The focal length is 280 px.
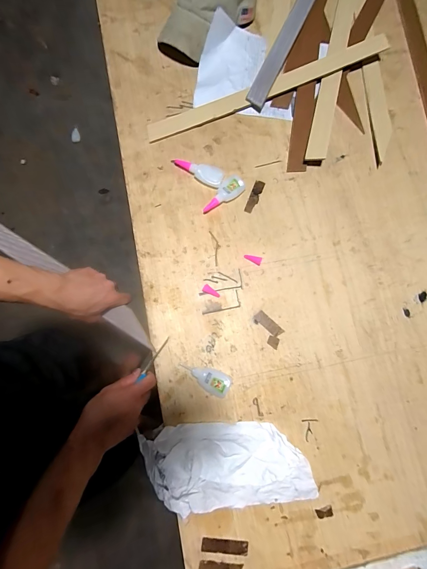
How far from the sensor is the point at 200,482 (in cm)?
46.1

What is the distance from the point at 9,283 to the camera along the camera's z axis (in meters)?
0.37

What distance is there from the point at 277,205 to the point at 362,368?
1.156 ft

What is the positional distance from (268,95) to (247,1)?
0.21 metres

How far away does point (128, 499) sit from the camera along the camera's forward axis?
1.21 metres

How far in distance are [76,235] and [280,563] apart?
4.689ft

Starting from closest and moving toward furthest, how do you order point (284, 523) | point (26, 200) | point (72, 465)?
point (72, 465), point (284, 523), point (26, 200)

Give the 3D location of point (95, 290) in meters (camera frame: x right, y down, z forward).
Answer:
(-0.192, 0.010, 0.455)

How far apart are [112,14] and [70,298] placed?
26.58 inches

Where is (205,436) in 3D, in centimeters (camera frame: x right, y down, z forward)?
(-1.3, 25.9, 47.5)

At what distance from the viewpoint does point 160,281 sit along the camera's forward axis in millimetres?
534

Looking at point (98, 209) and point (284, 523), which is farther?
point (98, 209)

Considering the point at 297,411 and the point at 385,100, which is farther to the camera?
the point at 385,100

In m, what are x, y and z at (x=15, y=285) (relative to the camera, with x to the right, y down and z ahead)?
(-0.266, 0.001, 0.375)

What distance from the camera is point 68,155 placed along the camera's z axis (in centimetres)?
145.4

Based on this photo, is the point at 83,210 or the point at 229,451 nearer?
the point at 229,451

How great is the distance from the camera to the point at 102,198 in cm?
146.3

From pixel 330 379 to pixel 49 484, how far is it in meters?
0.46

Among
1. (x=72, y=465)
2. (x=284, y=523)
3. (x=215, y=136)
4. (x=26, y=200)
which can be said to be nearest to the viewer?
(x=72, y=465)

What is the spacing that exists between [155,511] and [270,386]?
1059 millimetres

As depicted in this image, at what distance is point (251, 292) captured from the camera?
21.19 inches

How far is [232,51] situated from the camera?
2.045 feet

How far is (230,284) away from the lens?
0.54m
